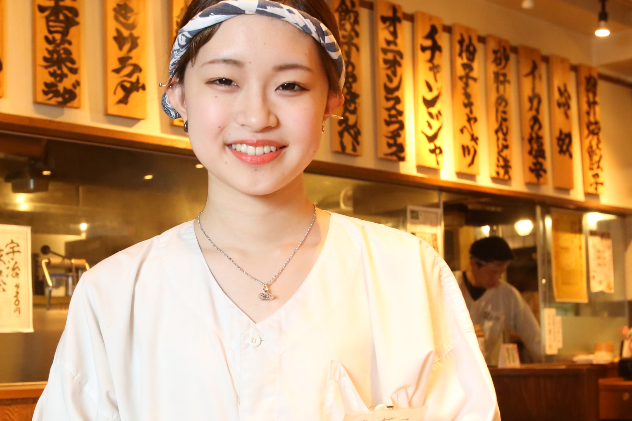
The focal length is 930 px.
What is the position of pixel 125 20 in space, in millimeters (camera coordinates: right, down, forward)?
(-738, -738, 3632)

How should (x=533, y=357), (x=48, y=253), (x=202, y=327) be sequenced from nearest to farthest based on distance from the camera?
1. (x=202, y=327)
2. (x=48, y=253)
3. (x=533, y=357)

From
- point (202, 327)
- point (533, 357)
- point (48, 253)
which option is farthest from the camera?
point (533, 357)

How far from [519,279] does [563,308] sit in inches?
17.9

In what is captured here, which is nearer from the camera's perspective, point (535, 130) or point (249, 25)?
point (249, 25)

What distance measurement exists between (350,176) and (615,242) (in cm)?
256

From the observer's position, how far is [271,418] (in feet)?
3.58

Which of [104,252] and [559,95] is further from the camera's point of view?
[559,95]

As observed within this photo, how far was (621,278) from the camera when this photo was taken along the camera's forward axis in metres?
6.33

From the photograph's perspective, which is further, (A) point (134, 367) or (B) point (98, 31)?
(B) point (98, 31)

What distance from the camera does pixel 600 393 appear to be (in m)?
5.48

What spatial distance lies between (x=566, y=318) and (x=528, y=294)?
0.44 metres

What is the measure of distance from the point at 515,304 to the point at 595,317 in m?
0.93

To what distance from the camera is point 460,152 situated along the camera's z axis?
5.13m

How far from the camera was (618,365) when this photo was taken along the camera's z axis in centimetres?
572

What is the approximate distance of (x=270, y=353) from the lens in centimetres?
112

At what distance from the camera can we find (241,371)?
3.63ft

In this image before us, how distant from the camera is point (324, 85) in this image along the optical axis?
1.22 m

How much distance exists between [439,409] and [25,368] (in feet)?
8.22

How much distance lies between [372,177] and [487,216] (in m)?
1.02

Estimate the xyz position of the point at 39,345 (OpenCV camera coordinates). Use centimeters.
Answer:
(-103, 50, 336)

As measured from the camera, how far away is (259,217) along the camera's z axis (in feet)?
3.99

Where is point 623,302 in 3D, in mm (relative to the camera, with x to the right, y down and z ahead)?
(1984, 605, 6293)
